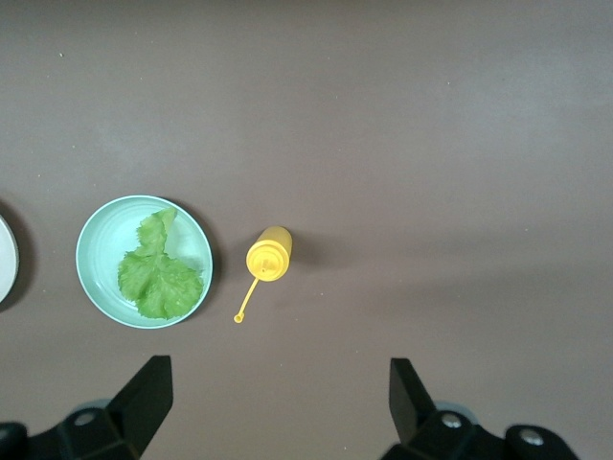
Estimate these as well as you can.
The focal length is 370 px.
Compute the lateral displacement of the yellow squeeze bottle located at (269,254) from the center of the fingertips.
It's 30 mm to the left.
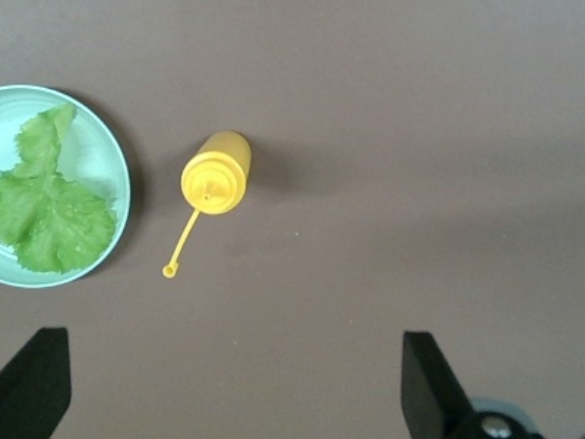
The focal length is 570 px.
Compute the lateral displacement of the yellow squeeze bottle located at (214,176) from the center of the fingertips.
It's 33 mm to the left.
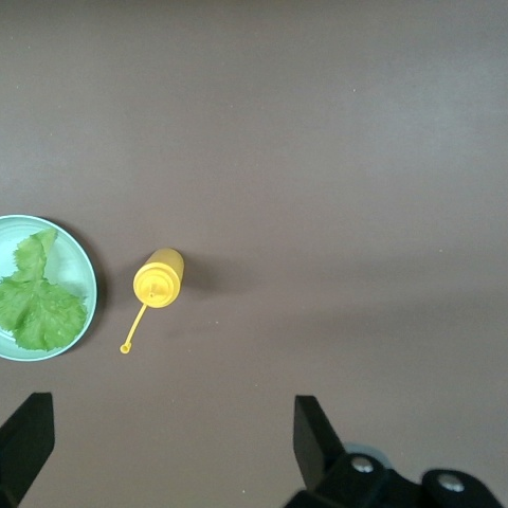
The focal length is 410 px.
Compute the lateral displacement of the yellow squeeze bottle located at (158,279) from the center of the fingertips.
It's 34 mm to the left.
